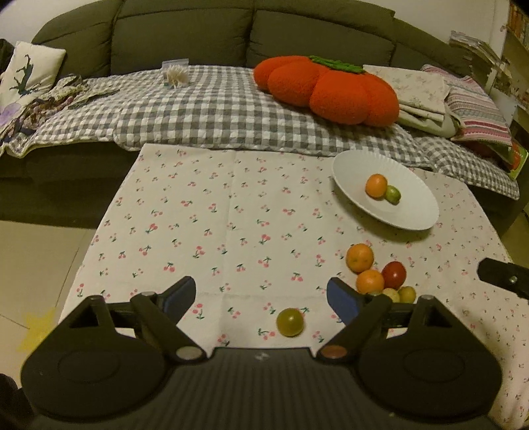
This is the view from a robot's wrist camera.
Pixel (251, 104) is 6.8 centimeters above the table.
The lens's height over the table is 24.5 centimeters.
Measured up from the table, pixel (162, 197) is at 0.0 centimeters.
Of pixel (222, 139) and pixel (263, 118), pixel (222, 139) is lower.
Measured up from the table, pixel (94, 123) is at 5.0 centimeters.
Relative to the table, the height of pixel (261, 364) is 18.0 centimeters.
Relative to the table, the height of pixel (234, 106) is 6.6 centimeters.
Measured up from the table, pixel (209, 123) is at 4.6 centimeters.
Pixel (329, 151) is 1.7 centimeters above the table.
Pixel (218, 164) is 0.0 centimeters above the table.
